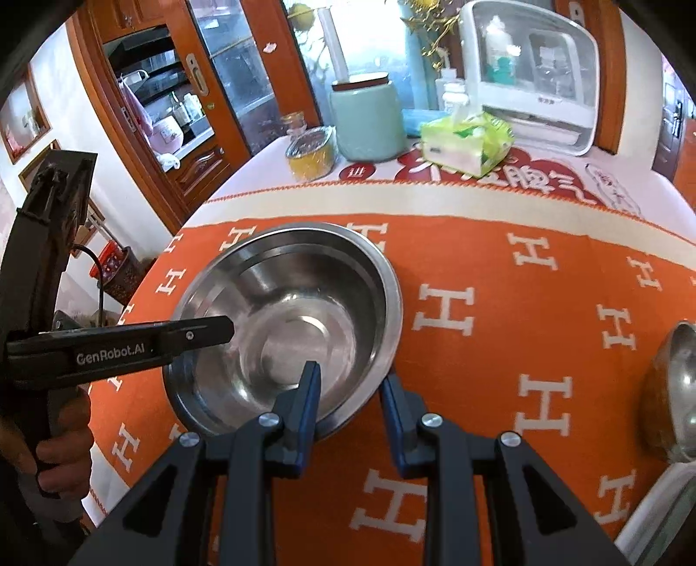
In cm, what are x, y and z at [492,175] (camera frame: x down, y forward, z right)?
(-17.3, 30.1, 19.9)

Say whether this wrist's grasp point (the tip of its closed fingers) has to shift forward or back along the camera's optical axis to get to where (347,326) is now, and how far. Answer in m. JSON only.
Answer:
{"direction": "forward", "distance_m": 0.049}

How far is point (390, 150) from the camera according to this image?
35.5 centimetres

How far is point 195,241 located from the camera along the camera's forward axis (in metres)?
0.356

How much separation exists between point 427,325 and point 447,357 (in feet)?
0.099

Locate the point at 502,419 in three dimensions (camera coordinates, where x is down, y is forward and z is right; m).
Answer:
(0.079, 0.141, 0.100)

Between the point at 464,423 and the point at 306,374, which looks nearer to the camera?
the point at 306,374

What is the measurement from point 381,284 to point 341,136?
327 mm

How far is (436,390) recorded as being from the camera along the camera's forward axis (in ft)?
0.541

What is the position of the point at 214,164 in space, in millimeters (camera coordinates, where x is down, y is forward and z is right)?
(-752, 1202, -750)

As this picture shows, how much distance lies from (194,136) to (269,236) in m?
1.469

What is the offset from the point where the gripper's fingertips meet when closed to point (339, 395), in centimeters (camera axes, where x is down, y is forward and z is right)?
(1.9, 1.9, -0.7)

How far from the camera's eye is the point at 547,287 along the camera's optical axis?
186 millimetres

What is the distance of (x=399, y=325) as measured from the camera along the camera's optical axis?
120 millimetres

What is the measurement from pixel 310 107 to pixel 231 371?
0.632m

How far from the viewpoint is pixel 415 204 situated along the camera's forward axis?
0.286 metres

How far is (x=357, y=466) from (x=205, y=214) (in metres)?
0.450

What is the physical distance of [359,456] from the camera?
0.490ft

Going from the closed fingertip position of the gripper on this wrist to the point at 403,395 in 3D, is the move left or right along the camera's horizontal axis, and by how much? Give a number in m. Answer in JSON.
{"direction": "right", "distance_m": 0.019}

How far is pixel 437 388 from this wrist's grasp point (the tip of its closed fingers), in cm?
7.3

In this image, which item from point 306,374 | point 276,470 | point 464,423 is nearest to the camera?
point 276,470

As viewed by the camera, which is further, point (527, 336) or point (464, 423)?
point (527, 336)

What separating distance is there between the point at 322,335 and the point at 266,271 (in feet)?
0.213

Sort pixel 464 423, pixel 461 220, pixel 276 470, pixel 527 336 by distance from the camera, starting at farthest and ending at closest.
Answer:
pixel 461 220
pixel 527 336
pixel 464 423
pixel 276 470

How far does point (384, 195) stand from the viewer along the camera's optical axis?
309 millimetres

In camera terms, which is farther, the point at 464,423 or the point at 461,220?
the point at 461,220

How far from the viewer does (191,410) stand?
0.406ft
